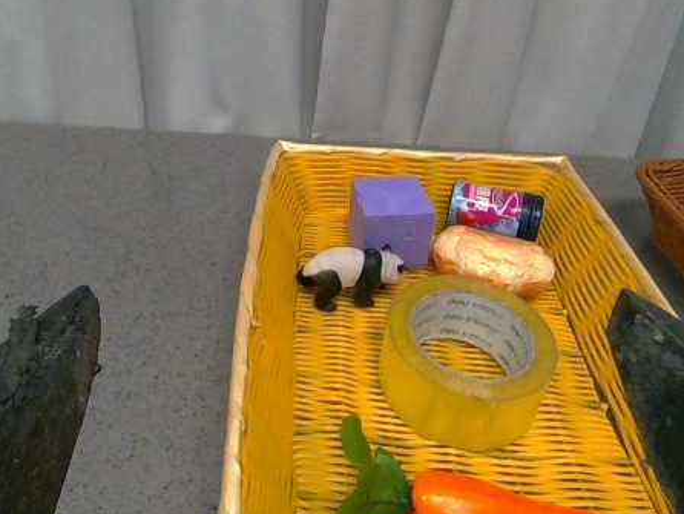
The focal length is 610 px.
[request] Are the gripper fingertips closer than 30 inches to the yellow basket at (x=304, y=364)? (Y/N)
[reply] Y
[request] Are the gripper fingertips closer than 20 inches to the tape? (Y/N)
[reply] Y
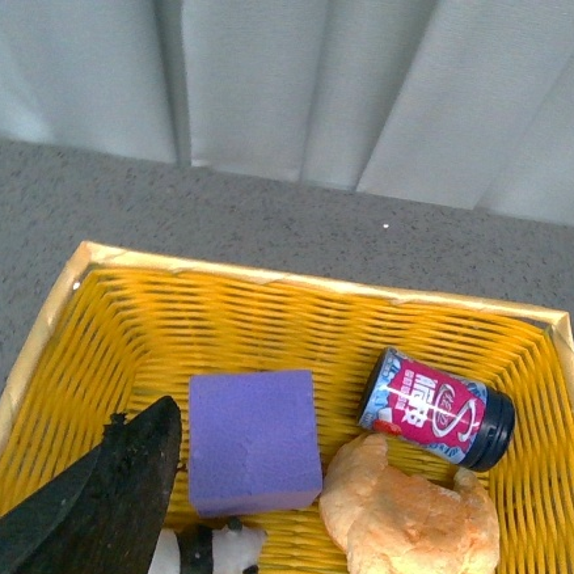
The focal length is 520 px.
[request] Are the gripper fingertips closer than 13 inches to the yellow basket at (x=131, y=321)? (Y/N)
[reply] Y
